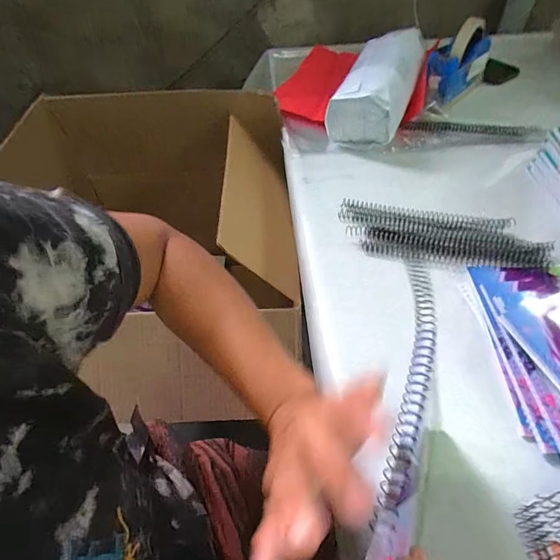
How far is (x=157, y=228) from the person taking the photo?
0.342 m

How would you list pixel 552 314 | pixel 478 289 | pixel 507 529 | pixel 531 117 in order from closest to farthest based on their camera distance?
1. pixel 507 529
2. pixel 552 314
3. pixel 478 289
4. pixel 531 117

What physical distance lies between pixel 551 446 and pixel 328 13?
1092 millimetres

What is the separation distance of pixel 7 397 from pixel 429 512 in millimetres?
314

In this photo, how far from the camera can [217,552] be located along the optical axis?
14.68 inches

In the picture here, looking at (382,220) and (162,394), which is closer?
(382,220)

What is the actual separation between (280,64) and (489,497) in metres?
0.817

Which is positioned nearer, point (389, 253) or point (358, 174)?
point (389, 253)

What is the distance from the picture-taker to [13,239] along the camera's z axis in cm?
20.1

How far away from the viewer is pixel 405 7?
1.105 metres

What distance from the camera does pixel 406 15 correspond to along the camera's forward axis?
1133 millimetres

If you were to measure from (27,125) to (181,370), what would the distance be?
58.6 centimetres

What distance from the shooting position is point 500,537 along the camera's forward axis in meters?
0.288

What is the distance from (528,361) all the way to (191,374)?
1.433 ft

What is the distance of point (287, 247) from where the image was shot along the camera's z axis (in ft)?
2.367

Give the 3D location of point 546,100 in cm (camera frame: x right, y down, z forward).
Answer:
(49.1, -32.9, 69.9)

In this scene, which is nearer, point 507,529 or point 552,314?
point 507,529

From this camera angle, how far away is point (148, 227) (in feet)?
1.113

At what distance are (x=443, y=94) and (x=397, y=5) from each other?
0.620 metres

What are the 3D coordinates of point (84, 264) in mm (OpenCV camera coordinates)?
(-124, -9, 247)

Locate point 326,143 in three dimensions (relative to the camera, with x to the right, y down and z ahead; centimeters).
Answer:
(7.7, -22.1, 62.2)

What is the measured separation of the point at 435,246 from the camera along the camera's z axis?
47.7 centimetres

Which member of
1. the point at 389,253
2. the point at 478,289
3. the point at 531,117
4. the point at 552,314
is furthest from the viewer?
the point at 531,117
